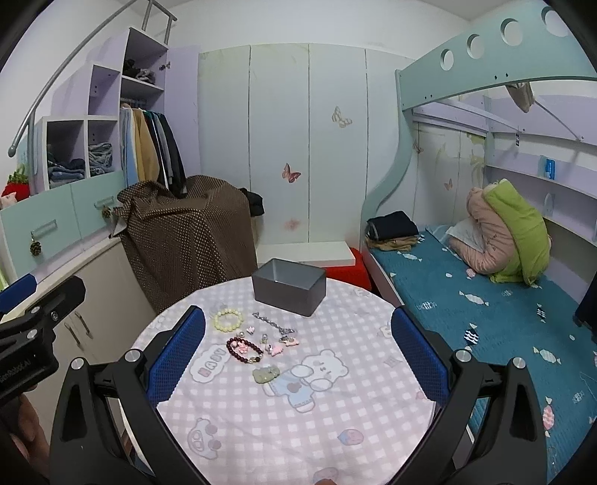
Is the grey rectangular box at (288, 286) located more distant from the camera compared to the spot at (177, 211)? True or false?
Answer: False
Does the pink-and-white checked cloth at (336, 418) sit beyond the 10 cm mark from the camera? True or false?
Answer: True
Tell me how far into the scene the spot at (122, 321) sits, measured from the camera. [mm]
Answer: 748 mm
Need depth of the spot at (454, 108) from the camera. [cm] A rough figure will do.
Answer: 122 cm
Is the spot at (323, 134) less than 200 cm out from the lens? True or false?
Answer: True
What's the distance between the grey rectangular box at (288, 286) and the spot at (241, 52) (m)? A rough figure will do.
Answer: 1.60 m
